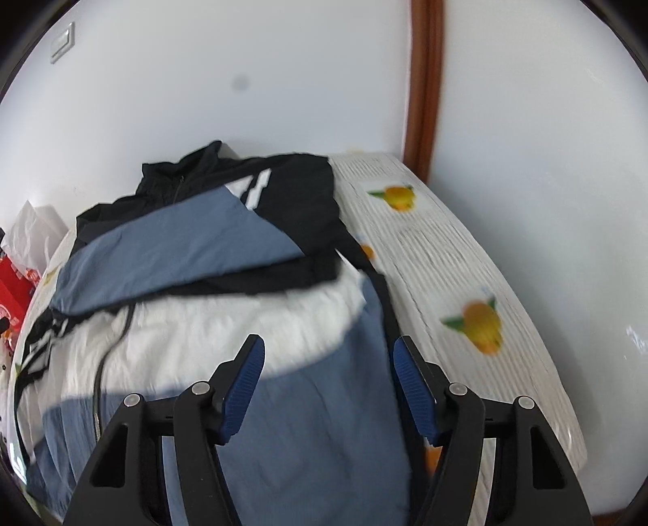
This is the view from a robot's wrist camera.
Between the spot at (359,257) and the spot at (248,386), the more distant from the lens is the spot at (359,257).
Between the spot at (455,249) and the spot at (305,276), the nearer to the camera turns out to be the spot at (305,276).
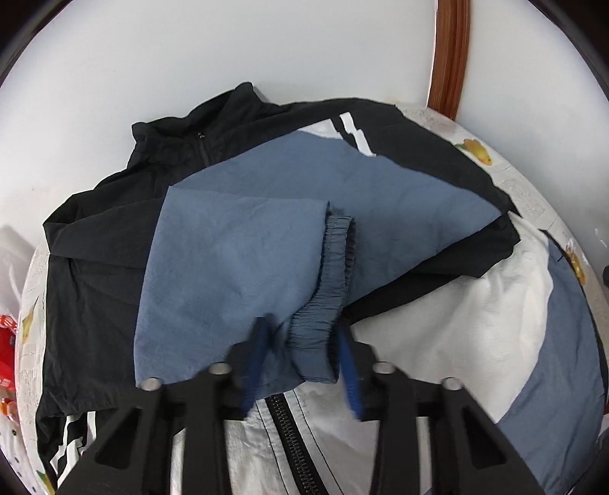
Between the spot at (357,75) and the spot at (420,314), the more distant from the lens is the spot at (357,75).
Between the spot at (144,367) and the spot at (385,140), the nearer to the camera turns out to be the spot at (144,367).
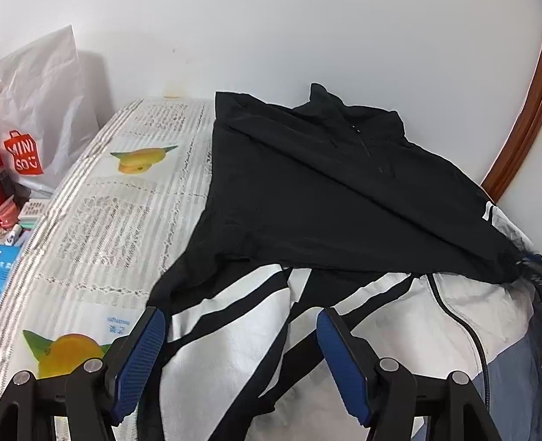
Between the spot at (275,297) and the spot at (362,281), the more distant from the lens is the spot at (362,281).
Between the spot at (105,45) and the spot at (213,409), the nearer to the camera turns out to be the spot at (213,409).
